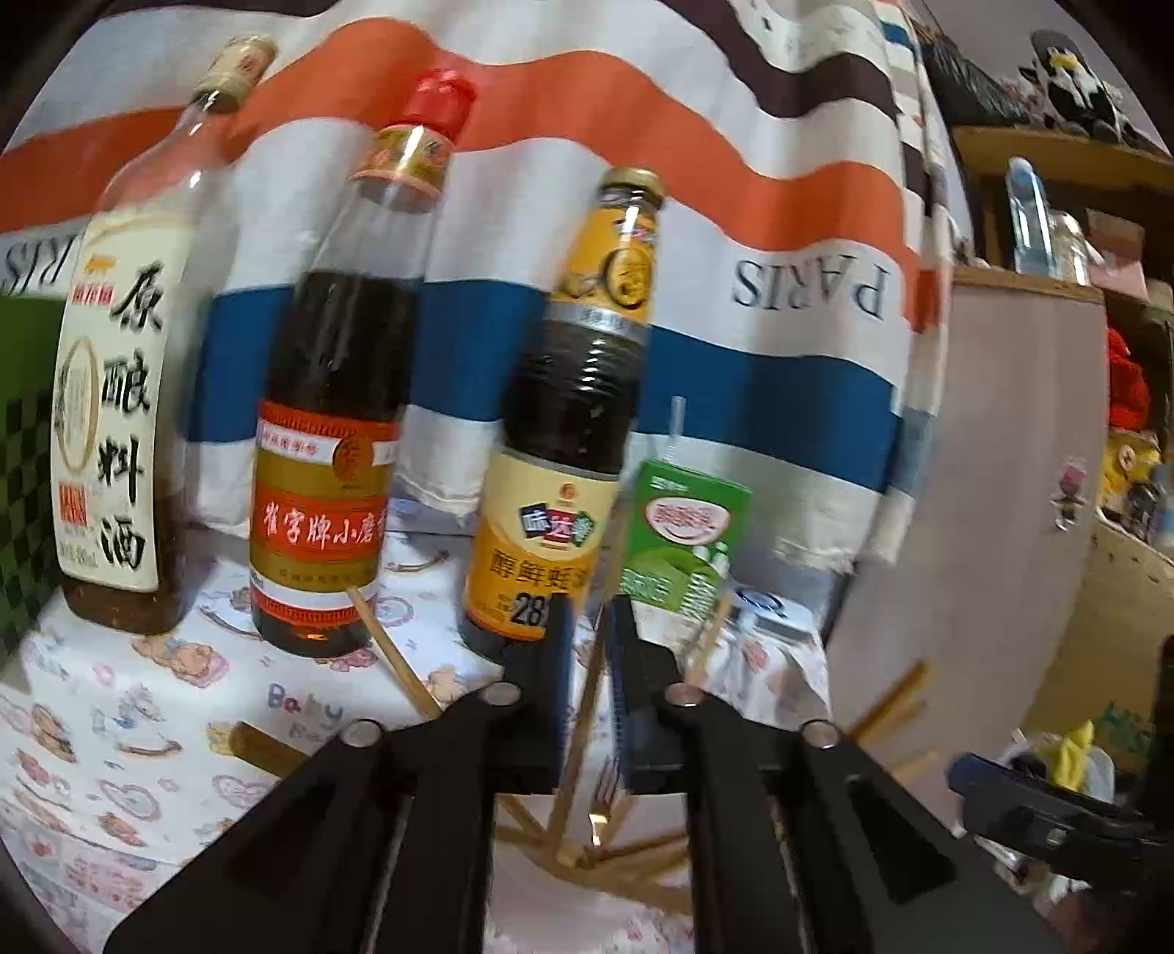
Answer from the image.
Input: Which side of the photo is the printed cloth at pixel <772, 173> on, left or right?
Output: Right
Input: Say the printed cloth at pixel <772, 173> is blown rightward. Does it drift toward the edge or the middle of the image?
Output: The edge
